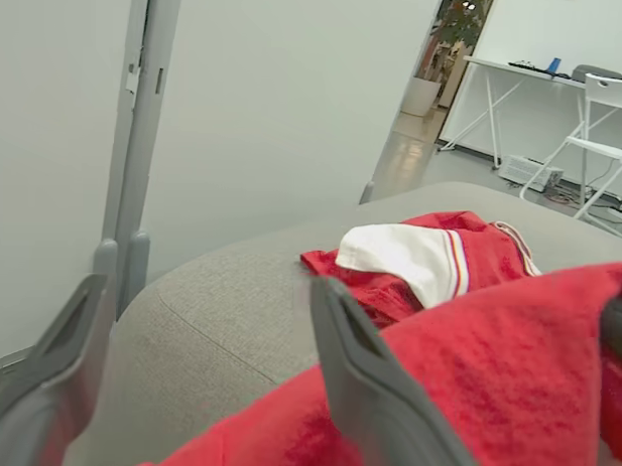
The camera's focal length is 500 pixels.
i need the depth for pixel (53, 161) 22.7in, roughly.
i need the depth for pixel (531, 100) 152.1in, roughly.
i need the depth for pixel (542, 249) 32.8in, roughly.
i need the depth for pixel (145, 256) 31.0in, roughly.
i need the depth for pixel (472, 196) 44.0in, roughly.
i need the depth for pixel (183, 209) 33.4in, roughly.
